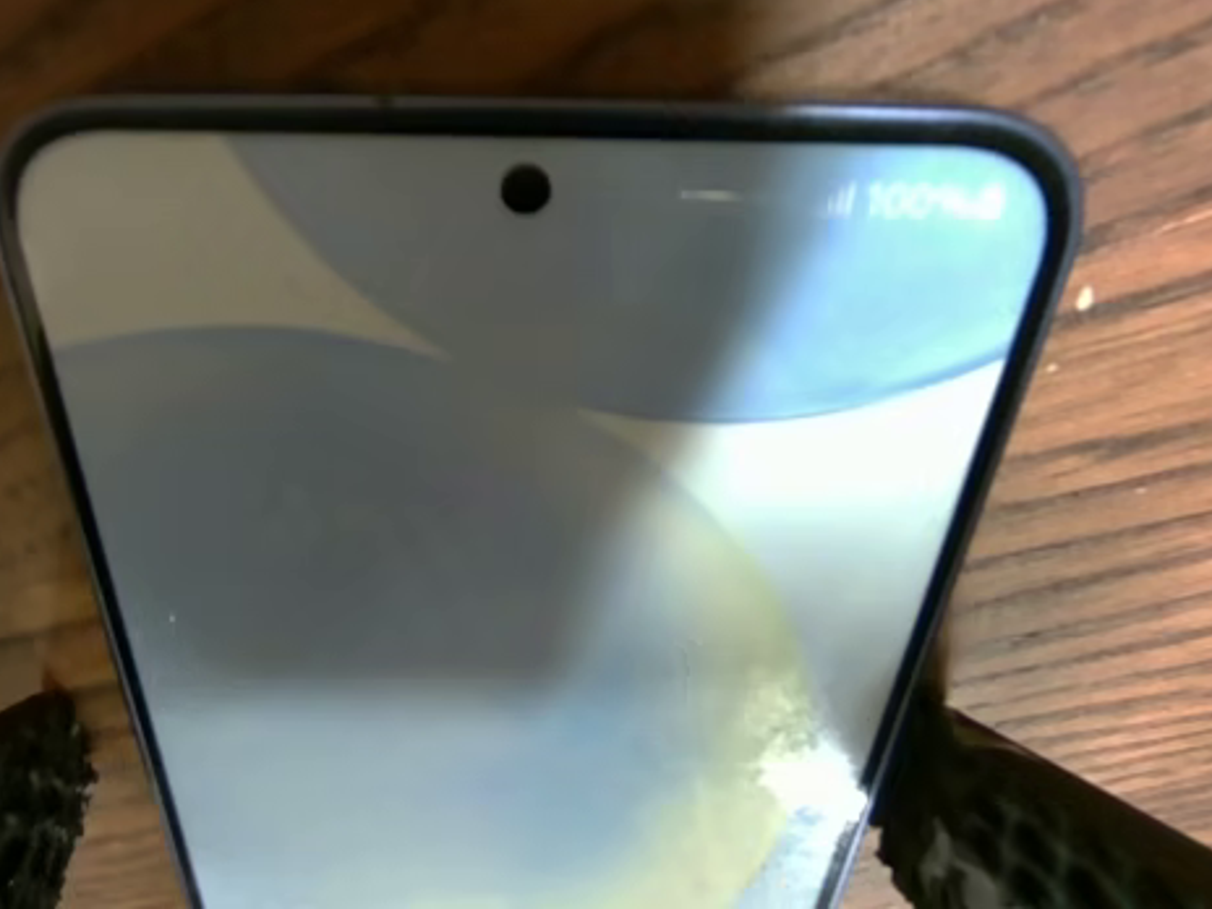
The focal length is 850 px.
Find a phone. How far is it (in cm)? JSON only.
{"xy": [531, 382], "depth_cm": 7.0}
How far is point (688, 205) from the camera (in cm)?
6.3
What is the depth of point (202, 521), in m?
0.078
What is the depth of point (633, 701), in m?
0.087
